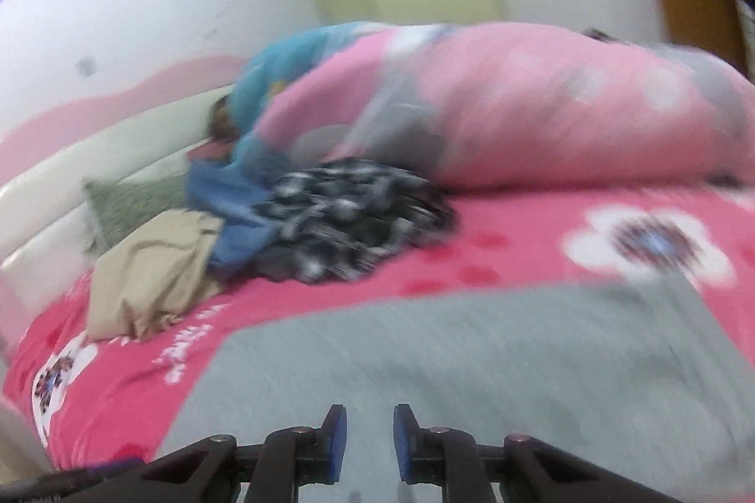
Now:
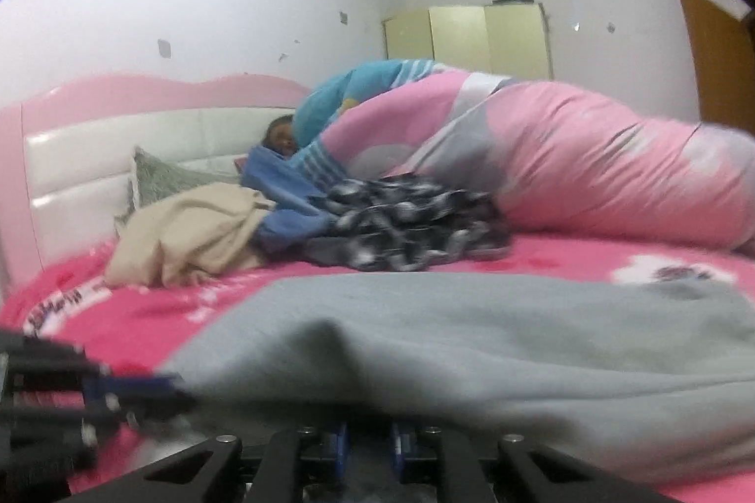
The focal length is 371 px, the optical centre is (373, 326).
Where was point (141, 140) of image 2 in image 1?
[89, 164]
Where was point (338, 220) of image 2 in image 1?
[283, 229]
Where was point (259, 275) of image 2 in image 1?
[221, 306]
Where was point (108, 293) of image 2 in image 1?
[95, 351]
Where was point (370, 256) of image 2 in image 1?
[317, 267]
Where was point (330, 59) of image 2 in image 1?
[261, 22]
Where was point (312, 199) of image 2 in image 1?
[256, 208]
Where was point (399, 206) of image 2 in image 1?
[340, 205]
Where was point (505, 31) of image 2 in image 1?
out of view
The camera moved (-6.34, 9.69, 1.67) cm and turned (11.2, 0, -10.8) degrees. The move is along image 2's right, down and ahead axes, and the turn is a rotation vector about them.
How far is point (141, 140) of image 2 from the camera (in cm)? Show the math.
In image 1: (89, 164)
Lens distortion: too large to triangulate
Depth ≈ 85.7 cm
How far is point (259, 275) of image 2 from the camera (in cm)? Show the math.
In image 1: (221, 306)
Lens distortion: too large to triangulate
Depth ≈ 47.3 cm
